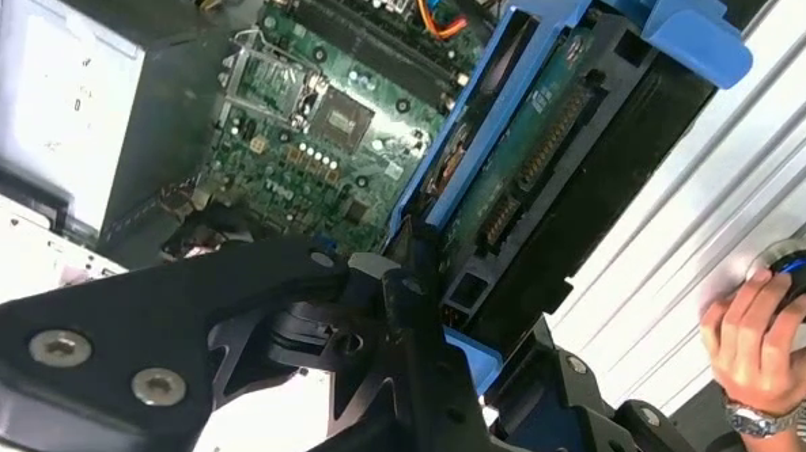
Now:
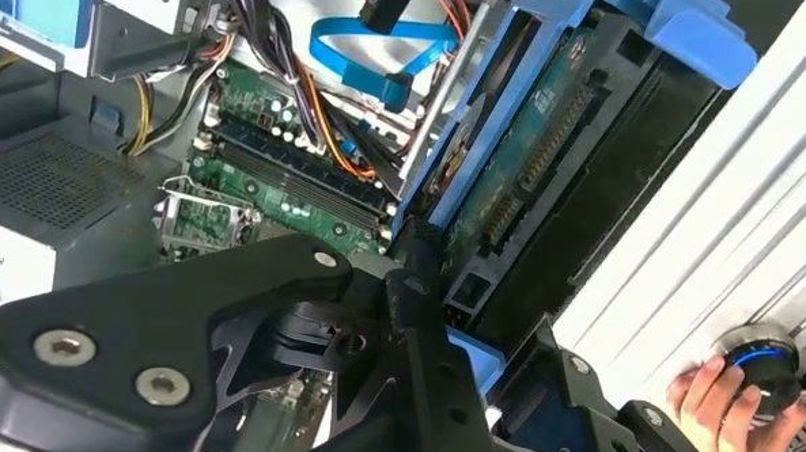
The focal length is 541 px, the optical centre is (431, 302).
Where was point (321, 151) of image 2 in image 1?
[400, 8]
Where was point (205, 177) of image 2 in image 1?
[275, 38]
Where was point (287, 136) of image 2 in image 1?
out of view
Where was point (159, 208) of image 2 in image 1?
[228, 63]
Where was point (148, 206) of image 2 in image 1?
[217, 59]
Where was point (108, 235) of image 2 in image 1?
[184, 66]
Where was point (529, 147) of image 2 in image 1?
moved
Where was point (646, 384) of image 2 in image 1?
[686, 300]
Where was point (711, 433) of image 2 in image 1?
[755, 339]
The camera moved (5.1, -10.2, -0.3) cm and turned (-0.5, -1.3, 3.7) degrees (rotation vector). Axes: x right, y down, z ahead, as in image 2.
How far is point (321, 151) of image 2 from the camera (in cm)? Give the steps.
Same point in image 1: (400, 8)
Lens distortion: small
Corrected for the turn = (400, 8) rotated by (0.5, 1.3, -3.7) degrees = (393, 5)
Shift in y = 5 - 151 = -146 px
Pixels from centre = 5 - 302 = -297 px
Depth = (focal length × move down - pixels from centre × move ahead) / shift = (541 × (-10.2) - (-297) × (-0.3)) / (-146) = (-5518.2 - 89.1) / (-146) = -5607.3 / (-146) = 38.4 cm
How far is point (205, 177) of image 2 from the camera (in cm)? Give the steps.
Same point in image 1: (275, 38)
Lens distortion: small
Corrected for the turn = (275, 38) rotated by (0.5, 1.3, -3.7) degrees = (271, 44)
Shift in y = 44 - 177 = -133 px
Pixels from centre = 44 - 302 = -258 px
Depth = (focal length × move down - pixels from centre × move ahead) / shift = (541 × (-10.2) - (-258) × (-0.3)) / (-133) = (-5518.2 - 77.4) / (-133) = -5595.6 / (-133) = 42.1 cm
